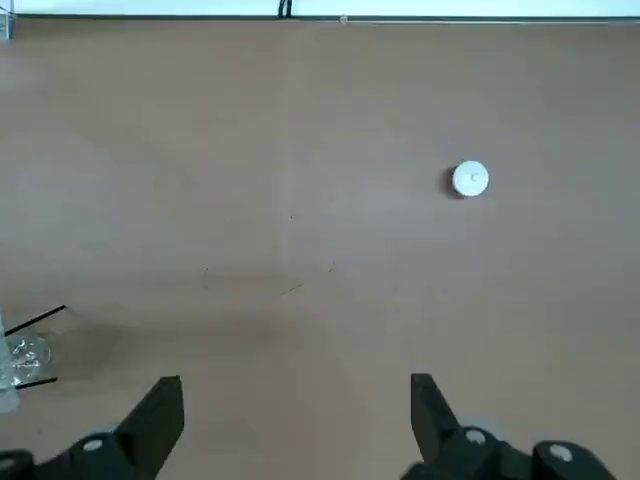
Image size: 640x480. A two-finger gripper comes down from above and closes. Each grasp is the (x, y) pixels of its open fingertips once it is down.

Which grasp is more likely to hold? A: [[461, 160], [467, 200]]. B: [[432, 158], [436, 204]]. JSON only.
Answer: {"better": "A", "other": "misses"}

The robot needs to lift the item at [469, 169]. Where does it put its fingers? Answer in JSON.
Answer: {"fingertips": [[456, 159], [472, 202]]}

